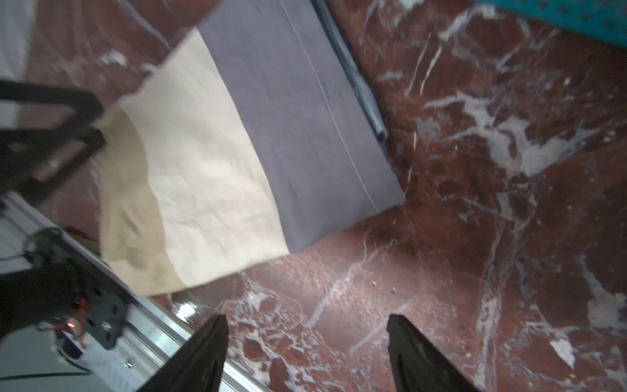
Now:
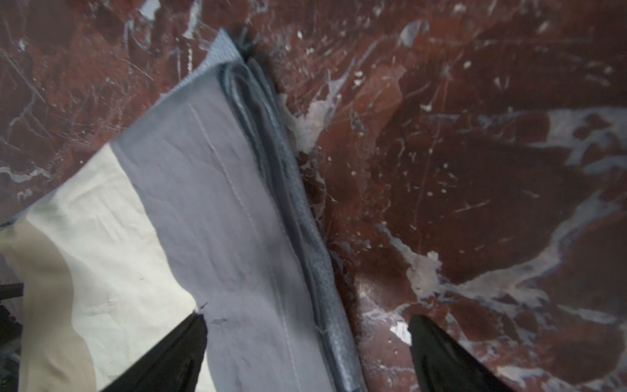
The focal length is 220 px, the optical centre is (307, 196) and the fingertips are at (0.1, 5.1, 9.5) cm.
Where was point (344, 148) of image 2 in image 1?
[569, 184]
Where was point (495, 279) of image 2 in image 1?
out of view
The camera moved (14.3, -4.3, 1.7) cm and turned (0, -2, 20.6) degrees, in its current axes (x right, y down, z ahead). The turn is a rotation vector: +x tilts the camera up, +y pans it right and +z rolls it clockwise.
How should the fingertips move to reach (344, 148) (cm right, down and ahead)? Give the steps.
Match in image 1: (569, 184)
Lens distortion: small
Corrected for the turn = (569, 184) rotated by (0, 2, -20.6) degrees = (566, 87)
Parallax in x = 566 − 344 = 222 px
Pixels from centre = 566 − 307 = 259 px
Depth = (focal length × move right − pixels from centre × move ahead) ÷ parallax = (220 × 14.3 − 259 × 1.7) ÷ 222 = (3146 − 440.3) ÷ 222 = 2705.7 ÷ 222 = 12.2 cm
Right of the camera ≈ 2.0 cm
Down from the camera ≈ -2.5 cm
From the fingertips = (right, down, depth) − fingertips = (2.0, -2.5, 12.2) − (0.1, 5.1, 9.5) = (1.9, -7.6, 2.7) cm
Would closing now pinch that exact spot? no
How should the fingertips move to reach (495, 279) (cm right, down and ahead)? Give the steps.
Match in image 1: out of view, so can't triangulate
Estimated depth ≈ 10.4 cm
Right of the camera ≈ 8.9 cm
Down from the camera ≈ 3.6 cm
From the fingertips = (right, down, depth) − fingertips = (8.9, 3.6, 10.4) − (0.1, 5.1, 9.5) = (8.8, -1.5, 0.9) cm
Would closing now pinch that exact spot? no
